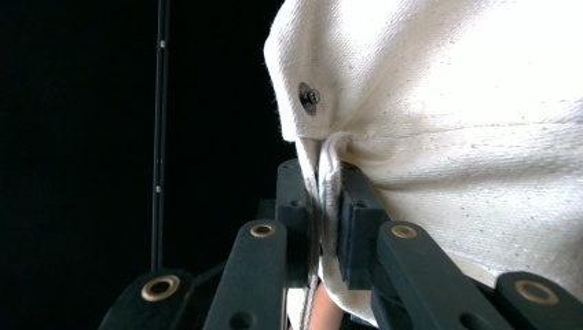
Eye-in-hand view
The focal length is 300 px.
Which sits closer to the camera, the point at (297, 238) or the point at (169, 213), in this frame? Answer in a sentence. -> Out of the point at (297, 238) and the point at (169, 213), closest to the camera is the point at (297, 238).
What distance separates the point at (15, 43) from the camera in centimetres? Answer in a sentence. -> From where the picture was taken, the point at (15, 43) is about 90.2 cm away.
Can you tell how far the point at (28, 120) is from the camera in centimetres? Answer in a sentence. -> Measured from the camera, the point at (28, 120) is 94.0 cm away.
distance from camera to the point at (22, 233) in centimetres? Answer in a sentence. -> Along the camera's viewing axis, the point at (22, 233) is 98.0 cm out.
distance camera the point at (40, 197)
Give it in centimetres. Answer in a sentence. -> Relative to the camera, the point at (40, 197) sits at a depth of 98.2 cm.
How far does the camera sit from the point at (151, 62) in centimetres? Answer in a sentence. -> From where the picture was taken, the point at (151, 62) is about 104.2 cm away.
